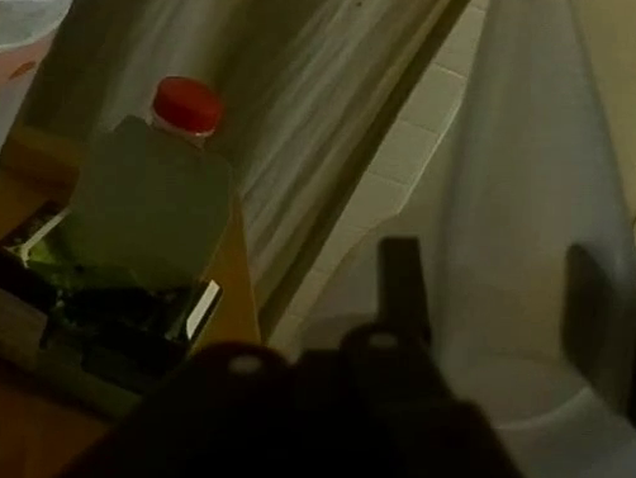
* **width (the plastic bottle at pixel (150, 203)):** 10.2 centimeters.
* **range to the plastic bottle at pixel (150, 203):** 61.1 centimeters.
